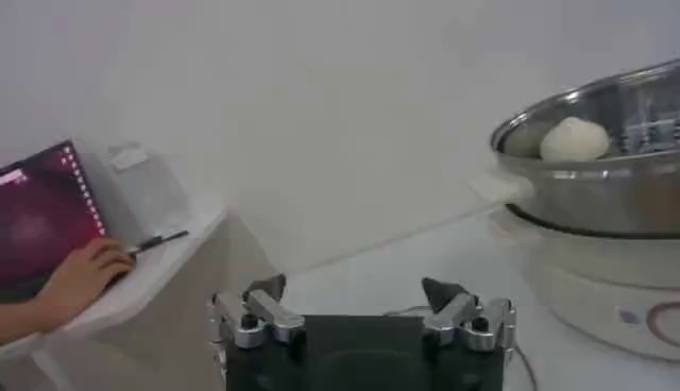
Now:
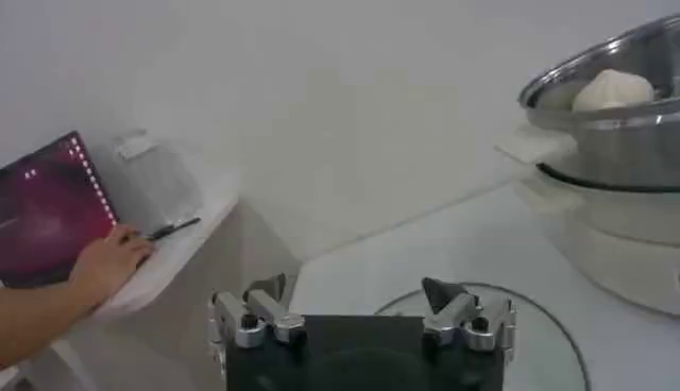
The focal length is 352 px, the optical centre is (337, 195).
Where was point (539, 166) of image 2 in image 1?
[508, 205]
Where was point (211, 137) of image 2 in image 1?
[203, 153]
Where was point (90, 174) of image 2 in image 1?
[81, 183]
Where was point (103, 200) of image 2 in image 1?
[93, 208]
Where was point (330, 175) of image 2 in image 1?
[317, 195]
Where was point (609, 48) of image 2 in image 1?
[569, 98]
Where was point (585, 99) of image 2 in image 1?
[551, 142]
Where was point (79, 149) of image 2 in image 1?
[71, 158]
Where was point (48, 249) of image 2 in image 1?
[32, 255]
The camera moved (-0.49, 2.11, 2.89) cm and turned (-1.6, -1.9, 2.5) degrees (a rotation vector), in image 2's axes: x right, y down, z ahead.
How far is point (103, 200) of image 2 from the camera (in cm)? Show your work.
Same point in image 1: (93, 208)
Lens distortion: small
Without the rotation = (93, 208) rotated by (1.6, 1.9, -2.5) degrees = (111, 208)
Parallax in x = 111 - 103 = 8 px, too small to triangulate
Depth ≈ 72.2 cm
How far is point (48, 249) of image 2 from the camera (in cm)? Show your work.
Same point in image 1: (32, 255)
Lens distortion: small
Without the rotation = (32, 255) rotated by (1.6, 1.9, -2.5) degrees = (56, 256)
Parallax in x = 56 - 48 = 8 px, too small to triangulate
Depth ≈ 75.5 cm
